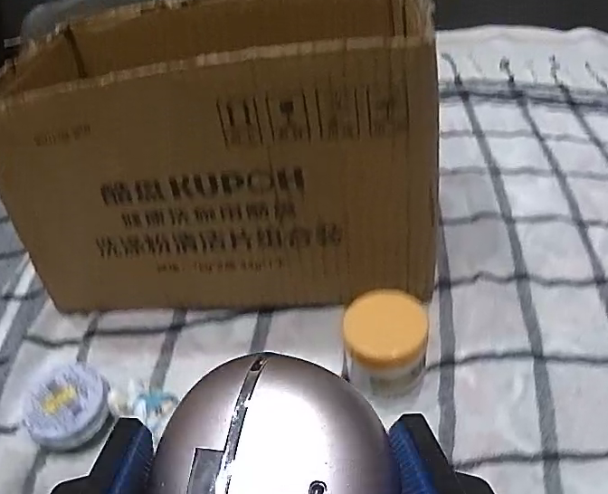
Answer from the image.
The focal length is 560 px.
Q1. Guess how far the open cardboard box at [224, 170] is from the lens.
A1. About 25.5 cm.

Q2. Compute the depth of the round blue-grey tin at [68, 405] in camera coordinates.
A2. Estimated at 26.0 cm.

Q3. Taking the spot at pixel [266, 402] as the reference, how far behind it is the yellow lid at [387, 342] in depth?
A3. 13.7 cm farther.

